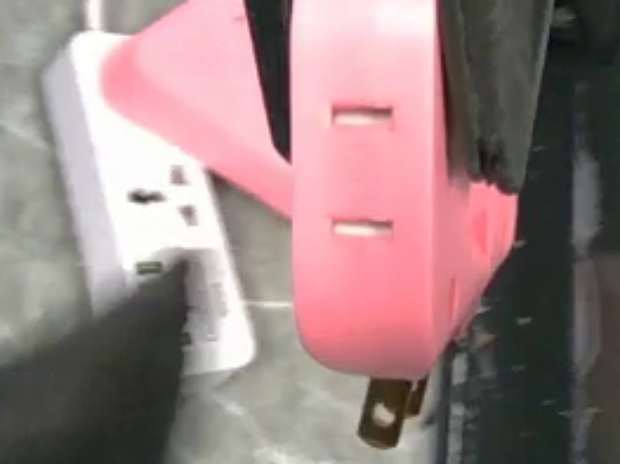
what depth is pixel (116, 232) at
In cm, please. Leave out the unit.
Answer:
42.6
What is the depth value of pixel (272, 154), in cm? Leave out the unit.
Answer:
45.4
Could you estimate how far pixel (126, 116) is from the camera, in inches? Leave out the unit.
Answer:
17.6
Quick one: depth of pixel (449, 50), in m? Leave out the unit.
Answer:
0.110
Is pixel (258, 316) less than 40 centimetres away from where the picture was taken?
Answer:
no
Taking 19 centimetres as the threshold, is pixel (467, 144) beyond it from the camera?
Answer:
no
